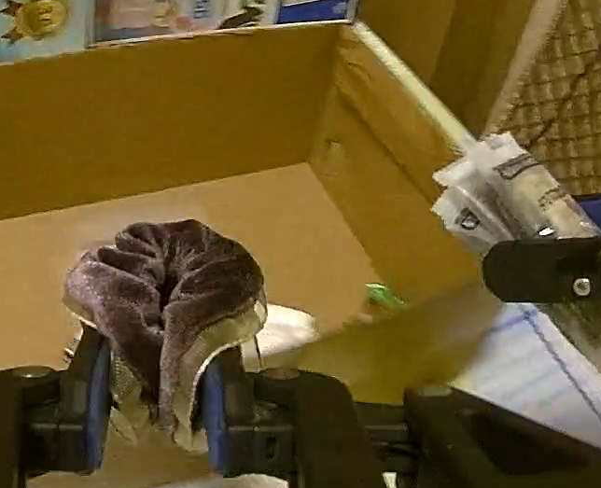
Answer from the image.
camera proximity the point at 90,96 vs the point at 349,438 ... the point at 349,438
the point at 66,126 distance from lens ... 395 mm
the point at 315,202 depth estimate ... 510 mm
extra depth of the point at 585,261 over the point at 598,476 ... 98 mm
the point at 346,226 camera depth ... 500 mm
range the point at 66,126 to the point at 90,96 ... 25 mm
